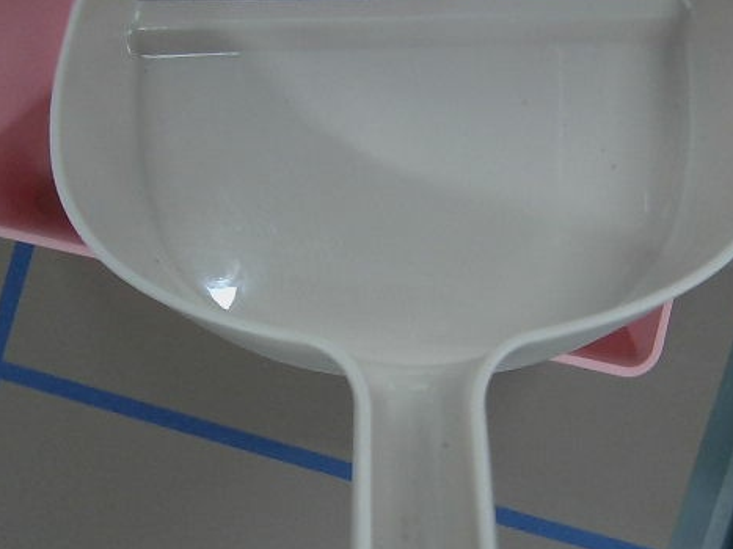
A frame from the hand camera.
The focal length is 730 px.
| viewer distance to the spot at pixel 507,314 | 22cm |
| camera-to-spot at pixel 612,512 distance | 42cm |
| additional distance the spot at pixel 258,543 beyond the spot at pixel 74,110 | 20cm |
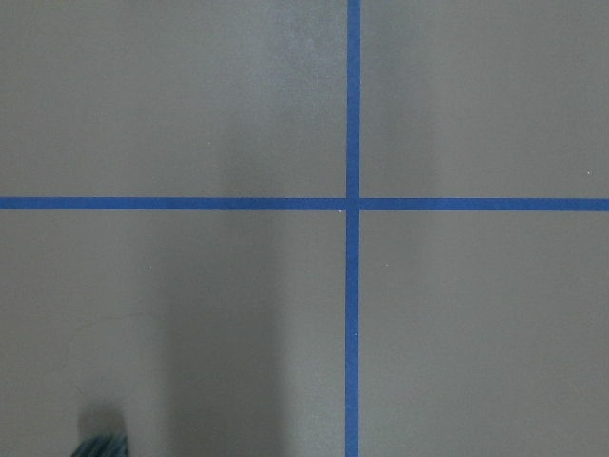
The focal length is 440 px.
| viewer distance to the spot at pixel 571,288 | 33cm |
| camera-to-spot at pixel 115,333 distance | 35cm |
